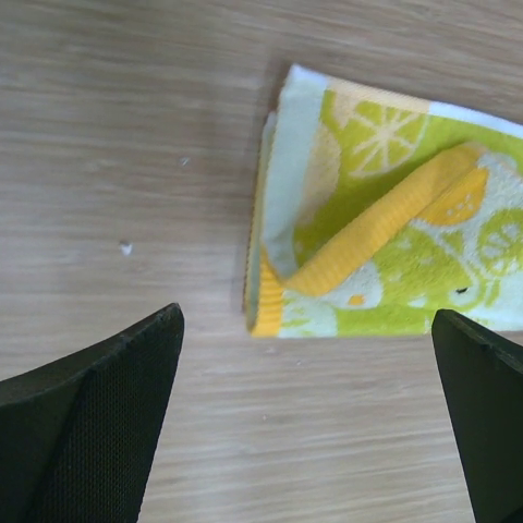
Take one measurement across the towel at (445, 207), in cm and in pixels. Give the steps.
Actual size ≈ 13.1 cm
Edges: (414, 332), (470, 110)
Apparent size = sqrt((470 - 414)^2 + (332 - 110)^2) = 229 px
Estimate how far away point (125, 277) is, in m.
0.216
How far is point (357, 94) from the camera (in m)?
0.206
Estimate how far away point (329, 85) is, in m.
0.200
